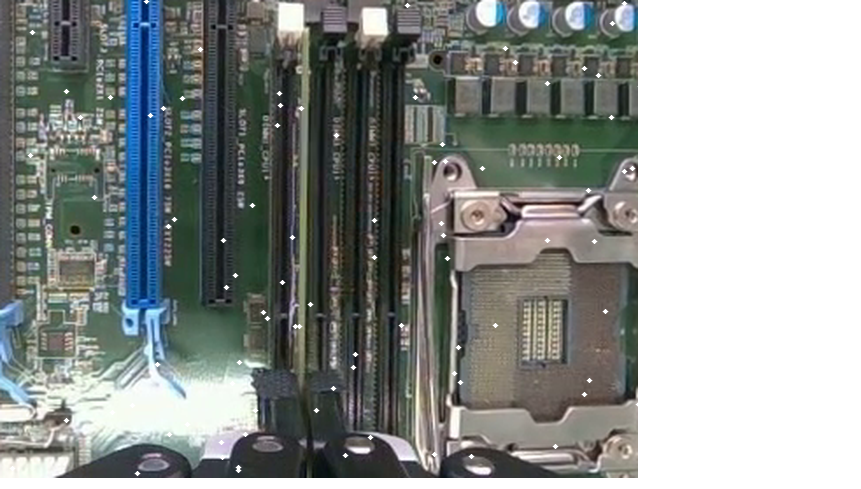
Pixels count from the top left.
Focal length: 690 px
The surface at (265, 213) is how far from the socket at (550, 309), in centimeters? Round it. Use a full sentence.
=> The distance from the socket at (550, 309) to the surface at (265, 213) is 9 cm.
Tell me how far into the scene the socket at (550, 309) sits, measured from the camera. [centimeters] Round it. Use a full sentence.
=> The depth of the socket at (550, 309) is 21 cm.
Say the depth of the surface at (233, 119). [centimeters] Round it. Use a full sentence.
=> From where the picture was taken, the surface at (233, 119) is about 19 cm away.
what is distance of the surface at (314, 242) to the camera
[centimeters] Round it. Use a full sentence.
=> As far as I can tell, the surface at (314, 242) is 20 cm from the camera.
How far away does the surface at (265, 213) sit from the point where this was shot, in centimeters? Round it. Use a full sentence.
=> The image puts the surface at (265, 213) at a depth of 20 cm.
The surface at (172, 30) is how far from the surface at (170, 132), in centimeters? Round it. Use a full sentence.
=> The 3D distance between the surface at (170, 132) and the surface at (172, 30) comes to 3 cm.
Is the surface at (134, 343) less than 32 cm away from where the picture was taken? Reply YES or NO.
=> YES.
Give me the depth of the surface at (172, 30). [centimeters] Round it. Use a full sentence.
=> Relative to the camera, the surface at (172, 30) sits at a depth of 19 cm.
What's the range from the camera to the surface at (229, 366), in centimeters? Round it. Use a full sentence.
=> In this image, the depth of the surface at (229, 366) is roughly 20 cm.
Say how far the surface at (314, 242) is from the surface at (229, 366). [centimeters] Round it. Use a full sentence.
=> The surface at (314, 242) and the surface at (229, 366) sit about 4 cm from each other.
